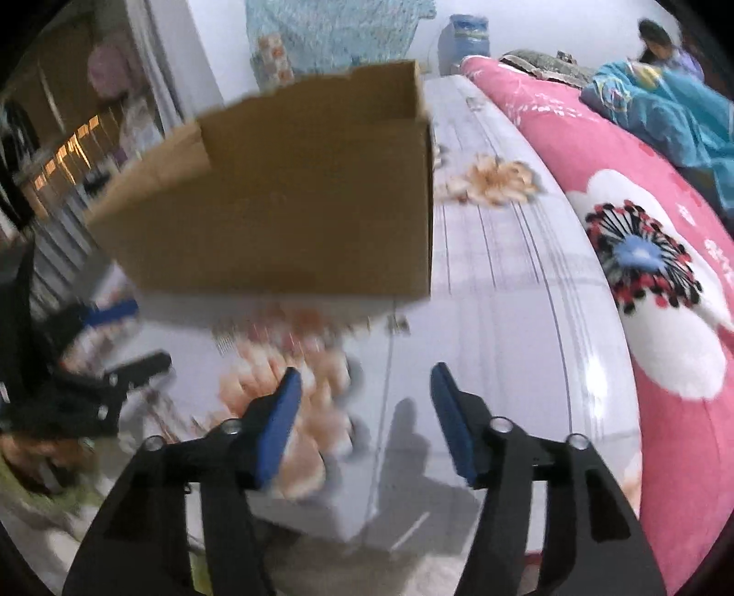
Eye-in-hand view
Could you work out the distance between the box at pixel (293, 206) and the spot at (322, 388)? Reply in plain English.
I'd say 0.101 m.
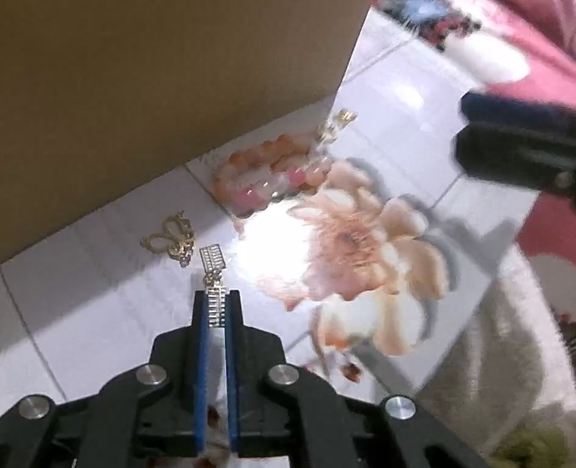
Could you work out the distance between the spot at (404, 97) and the gold butterfly earring at pixel (169, 238)? Reply in plain English.
I'd say 0.189 m.
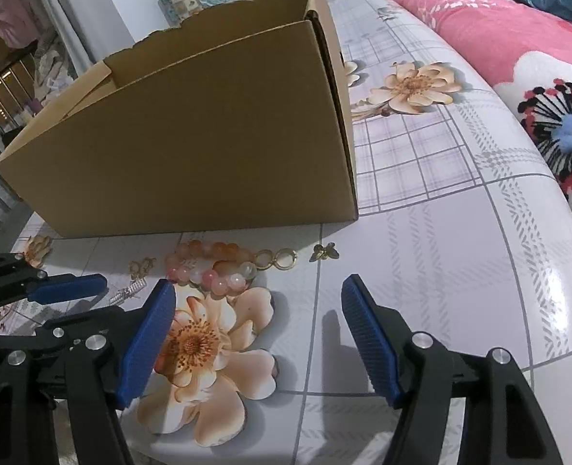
Could you work out the distance between the spot at (244, 73) and the small gold butterfly charm at pixel (323, 251)? Reply in plain English.
I'd say 0.102 m.
